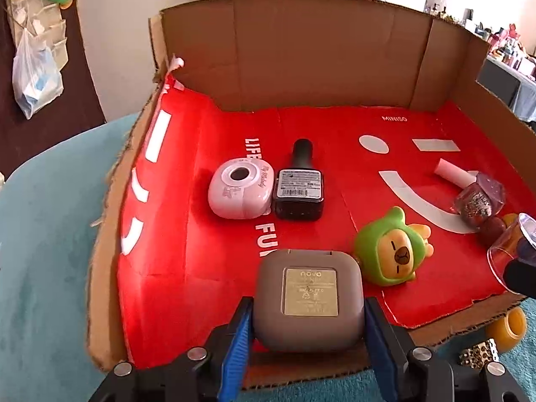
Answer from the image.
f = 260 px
(1) If I tell a helper to swap the brown ball at <491, 227> with the dark nail-polish bottle at <299, 185>, in which direction would they carry the dark nail-polish bottle at <299, 185> across the image, right or left?
[A] right
[B] left
Solution: [A] right
(2) Viewing this image upside down (turned, not mirrored), which side of the brown ball at <491, 227> is the dark nail-polish bottle at <299, 185> on, left or right?
[A] right
[B] left
Solution: [A] right
